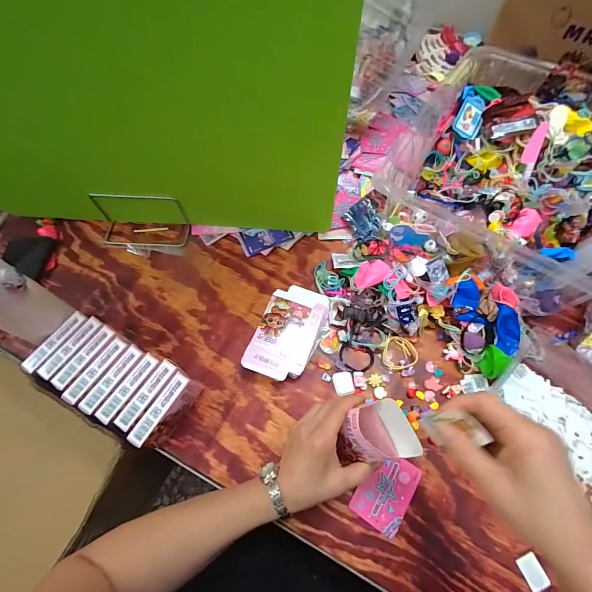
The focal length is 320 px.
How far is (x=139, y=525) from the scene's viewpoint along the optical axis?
33.4 centimetres

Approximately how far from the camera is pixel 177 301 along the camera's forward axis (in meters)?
0.523

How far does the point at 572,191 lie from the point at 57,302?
32.30 inches

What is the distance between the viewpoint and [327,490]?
0.337m

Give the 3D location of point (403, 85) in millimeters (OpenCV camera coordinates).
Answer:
(258, -506, 771)

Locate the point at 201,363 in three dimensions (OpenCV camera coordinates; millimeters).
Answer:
(-141, 101, 476)

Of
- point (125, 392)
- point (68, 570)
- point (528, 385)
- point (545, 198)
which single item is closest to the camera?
point (68, 570)

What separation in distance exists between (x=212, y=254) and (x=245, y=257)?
0.193 ft

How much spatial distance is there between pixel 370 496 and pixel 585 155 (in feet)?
2.058

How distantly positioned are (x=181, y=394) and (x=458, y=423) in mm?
310

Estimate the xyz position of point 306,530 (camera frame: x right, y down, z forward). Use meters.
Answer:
(0.013, 0.285, 0.389)

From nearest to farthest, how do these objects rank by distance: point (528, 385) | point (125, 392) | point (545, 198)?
point (125, 392) < point (528, 385) < point (545, 198)

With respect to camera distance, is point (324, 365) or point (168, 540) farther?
point (324, 365)

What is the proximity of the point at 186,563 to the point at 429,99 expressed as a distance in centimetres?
95.0

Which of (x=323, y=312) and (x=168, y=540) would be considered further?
(x=323, y=312)

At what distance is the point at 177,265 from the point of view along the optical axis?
0.560m

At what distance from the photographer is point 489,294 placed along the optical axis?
46.8 cm

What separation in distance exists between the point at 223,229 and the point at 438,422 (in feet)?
1.505

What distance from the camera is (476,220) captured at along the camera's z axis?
522mm

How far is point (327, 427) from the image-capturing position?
0.348 m

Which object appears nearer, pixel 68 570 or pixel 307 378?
pixel 68 570

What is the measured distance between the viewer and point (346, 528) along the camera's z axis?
1.276 ft

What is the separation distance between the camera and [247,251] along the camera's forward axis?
0.561m
